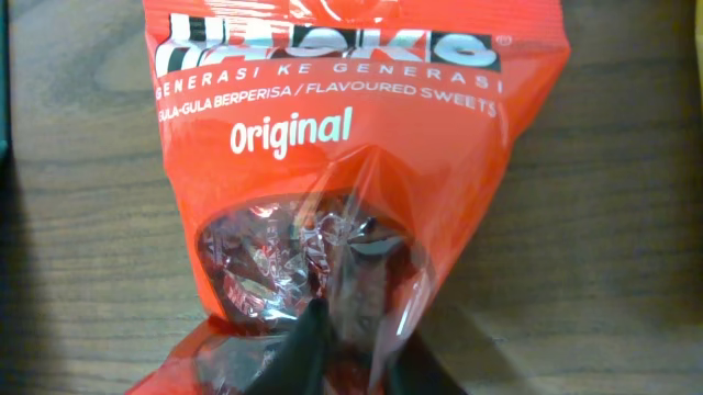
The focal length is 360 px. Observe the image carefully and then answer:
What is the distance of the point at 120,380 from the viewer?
0.463 feet

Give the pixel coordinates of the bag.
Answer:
[352, 143]

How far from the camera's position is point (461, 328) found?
4.31 inches

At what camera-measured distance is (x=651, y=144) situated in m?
0.098

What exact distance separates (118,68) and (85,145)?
35mm

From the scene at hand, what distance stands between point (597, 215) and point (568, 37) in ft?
0.173

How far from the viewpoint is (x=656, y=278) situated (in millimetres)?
97

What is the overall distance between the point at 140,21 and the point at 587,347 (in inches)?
7.69

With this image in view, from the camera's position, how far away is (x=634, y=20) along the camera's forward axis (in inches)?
3.94

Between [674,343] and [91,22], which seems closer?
[674,343]

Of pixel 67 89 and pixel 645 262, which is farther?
pixel 67 89

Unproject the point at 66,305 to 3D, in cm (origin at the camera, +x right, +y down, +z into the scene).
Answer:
(-11.9, 4.6, 14.9)

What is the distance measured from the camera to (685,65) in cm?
9.7

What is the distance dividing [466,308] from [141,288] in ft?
0.400

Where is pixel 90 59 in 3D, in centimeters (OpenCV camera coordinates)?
(-10.9, -5.8, 14.9)

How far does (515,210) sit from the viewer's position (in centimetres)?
10.7

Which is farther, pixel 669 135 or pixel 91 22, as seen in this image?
pixel 91 22

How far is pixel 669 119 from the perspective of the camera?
97mm
